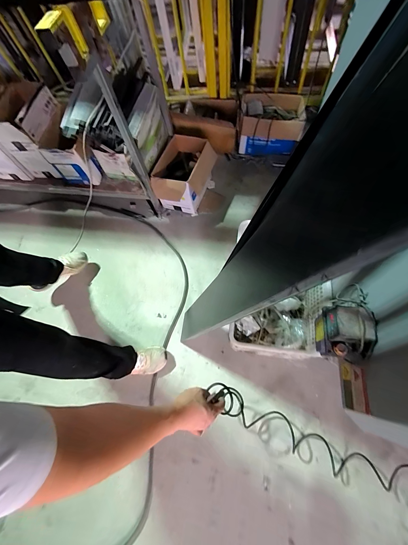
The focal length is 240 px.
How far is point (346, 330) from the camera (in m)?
0.63
